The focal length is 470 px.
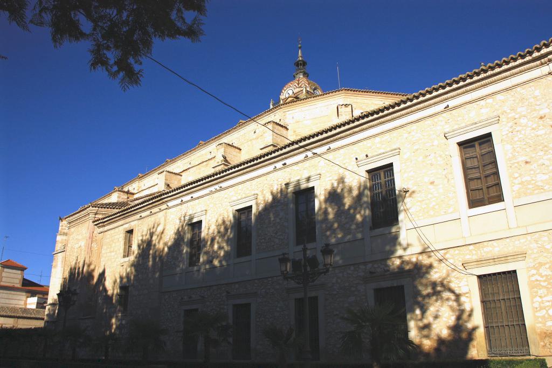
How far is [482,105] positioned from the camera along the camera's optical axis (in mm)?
11391

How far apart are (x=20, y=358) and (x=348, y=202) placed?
14634 mm

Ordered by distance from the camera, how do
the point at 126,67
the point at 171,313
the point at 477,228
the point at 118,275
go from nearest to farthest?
the point at 126,67 → the point at 477,228 → the point at 171,313 → the point at 118,275

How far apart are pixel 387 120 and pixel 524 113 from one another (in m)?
3.51

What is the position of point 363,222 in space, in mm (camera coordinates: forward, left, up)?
(12773, -2366, -1055)

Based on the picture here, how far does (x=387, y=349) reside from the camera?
9102mm

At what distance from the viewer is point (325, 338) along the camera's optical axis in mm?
12672

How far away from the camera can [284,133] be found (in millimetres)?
27000

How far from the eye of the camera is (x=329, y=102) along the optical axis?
2812cm

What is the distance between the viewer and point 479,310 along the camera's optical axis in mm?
10102

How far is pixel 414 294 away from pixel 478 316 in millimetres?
1572

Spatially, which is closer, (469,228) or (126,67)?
(126,67)

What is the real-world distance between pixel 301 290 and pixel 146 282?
8.45 m

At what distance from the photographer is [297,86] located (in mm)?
39312

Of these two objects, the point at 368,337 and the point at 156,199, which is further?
the point at 156,199

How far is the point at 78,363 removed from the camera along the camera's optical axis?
11.8 meters

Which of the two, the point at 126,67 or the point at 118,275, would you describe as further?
the point at 118,275

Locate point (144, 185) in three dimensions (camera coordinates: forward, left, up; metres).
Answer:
(39.22, 11.00, -0.09)

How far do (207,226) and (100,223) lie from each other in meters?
8.87

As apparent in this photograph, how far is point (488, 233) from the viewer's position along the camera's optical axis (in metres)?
10.5

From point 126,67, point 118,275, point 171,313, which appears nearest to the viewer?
point 126,67

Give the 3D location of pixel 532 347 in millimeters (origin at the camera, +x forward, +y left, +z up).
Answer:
(9242, -5051, -3223)

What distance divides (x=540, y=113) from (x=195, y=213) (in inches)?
488
